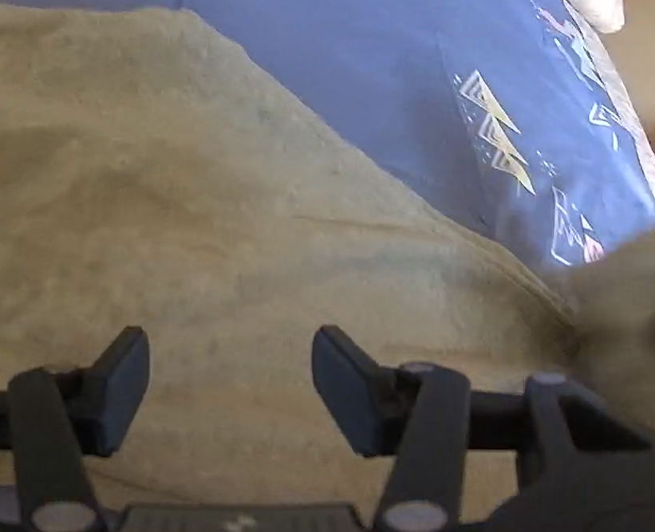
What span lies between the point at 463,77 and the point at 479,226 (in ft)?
0.57

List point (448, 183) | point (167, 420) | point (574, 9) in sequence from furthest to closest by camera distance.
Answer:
point (574, 9)
point (448, 183)
point (167, 420)

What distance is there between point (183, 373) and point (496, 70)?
51.1 cm

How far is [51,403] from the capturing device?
8.5cm

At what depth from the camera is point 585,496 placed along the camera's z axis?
0.07 m

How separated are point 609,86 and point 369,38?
2.128 ft

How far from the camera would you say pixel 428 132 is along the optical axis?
445mm

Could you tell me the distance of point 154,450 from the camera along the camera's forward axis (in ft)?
0.63

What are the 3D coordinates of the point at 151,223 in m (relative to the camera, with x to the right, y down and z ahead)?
(-0.067, -0.016, 0.221)

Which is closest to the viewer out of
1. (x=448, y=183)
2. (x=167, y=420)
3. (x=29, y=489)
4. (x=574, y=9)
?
(x=29, y=489)

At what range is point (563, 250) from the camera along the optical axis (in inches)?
20.17

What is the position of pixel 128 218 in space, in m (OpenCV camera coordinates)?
(-0.075, -0.017, 0.215)

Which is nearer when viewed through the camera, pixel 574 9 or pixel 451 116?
pixel 451 116

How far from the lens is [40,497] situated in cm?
6.2

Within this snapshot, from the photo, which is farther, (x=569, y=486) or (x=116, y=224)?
(x=116, y=224)

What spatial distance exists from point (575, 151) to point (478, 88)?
0.18m

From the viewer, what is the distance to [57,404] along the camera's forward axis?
8.4 cm

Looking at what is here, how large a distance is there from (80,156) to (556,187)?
0.48m

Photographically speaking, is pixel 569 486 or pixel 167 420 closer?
pixel 569 486

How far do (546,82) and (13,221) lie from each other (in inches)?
26.07

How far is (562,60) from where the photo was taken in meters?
0.77

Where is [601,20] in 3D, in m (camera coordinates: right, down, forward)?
(0.550, -0.454, 1.003)

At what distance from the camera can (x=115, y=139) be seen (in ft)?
0.72
